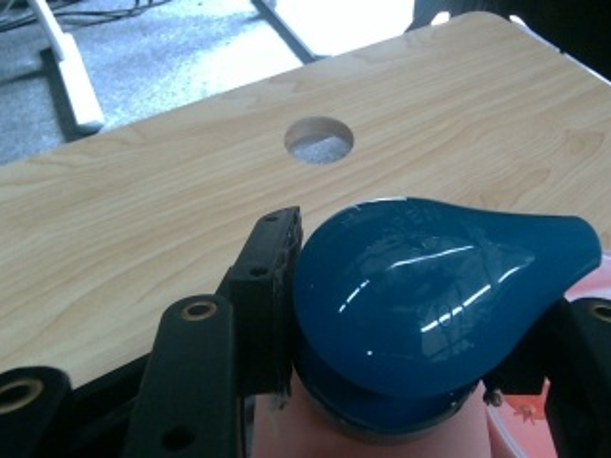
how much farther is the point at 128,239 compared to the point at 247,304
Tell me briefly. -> Roughly 0.175 m farther from the camera.
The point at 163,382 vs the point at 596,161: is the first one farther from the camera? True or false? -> false
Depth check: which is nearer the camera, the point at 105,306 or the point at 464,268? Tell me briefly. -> The point at 464,268 is closer.
